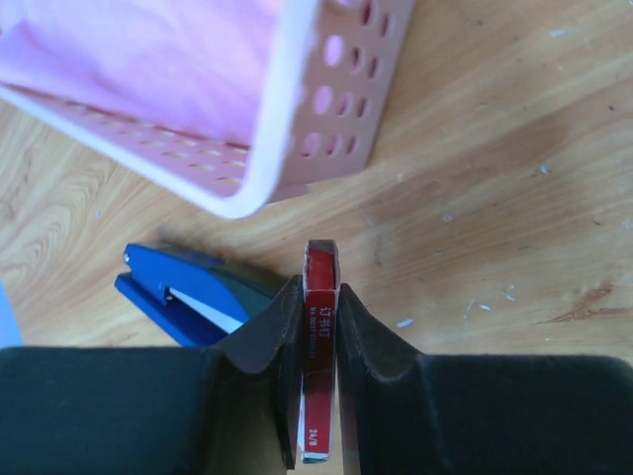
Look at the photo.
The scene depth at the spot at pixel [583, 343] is 14 cm.
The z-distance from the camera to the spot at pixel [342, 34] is 12 cm.
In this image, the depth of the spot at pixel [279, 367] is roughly 7 cm.
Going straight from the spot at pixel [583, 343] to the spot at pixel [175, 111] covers 19 cm.
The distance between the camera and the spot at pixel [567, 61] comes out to 13 cm.
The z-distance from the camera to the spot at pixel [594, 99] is 13 cm.
